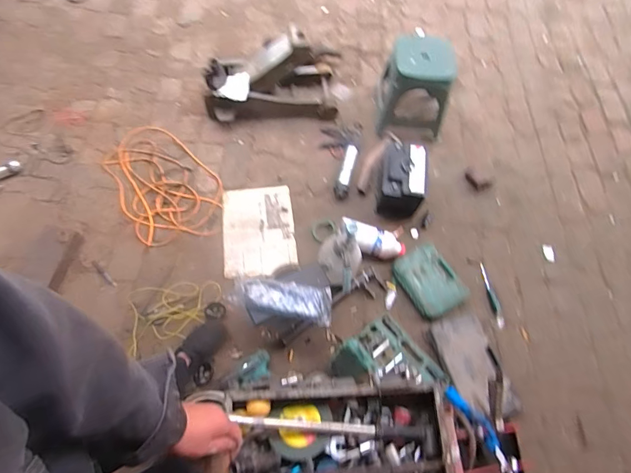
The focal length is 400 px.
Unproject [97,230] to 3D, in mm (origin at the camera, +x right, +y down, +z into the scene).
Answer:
(-814, -24, 1488)

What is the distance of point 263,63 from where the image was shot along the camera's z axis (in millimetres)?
1602

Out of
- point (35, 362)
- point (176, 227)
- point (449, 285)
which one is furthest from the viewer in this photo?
point (176, 227)

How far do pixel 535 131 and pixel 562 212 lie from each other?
0.405 m

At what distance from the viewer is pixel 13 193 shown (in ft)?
4.926

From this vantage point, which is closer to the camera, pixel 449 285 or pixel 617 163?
pixel 449 285

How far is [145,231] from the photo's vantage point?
1.503 meters

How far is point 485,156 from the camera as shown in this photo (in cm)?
169.4

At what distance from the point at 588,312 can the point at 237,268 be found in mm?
1249

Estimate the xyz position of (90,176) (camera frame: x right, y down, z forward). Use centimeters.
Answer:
(-88.9, -23.6, 157.3)

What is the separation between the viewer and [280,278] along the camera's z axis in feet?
4.189

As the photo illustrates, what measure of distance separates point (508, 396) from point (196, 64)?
1848 millimetres

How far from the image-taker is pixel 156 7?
1982 mm

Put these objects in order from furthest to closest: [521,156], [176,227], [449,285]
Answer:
[521,156], [176,227], [449,285]

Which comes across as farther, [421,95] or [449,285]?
[421,95]

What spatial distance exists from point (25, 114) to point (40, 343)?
1768 mm

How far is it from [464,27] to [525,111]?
0.619 m

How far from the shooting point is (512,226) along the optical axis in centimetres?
154.8

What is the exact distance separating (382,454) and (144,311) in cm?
99.7

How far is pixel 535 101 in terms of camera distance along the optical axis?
1.824m

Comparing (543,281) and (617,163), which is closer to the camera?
(543,281)

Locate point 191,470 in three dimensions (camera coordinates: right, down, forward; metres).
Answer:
(-0.365, 0.689, 1.173)

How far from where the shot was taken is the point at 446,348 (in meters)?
1.310
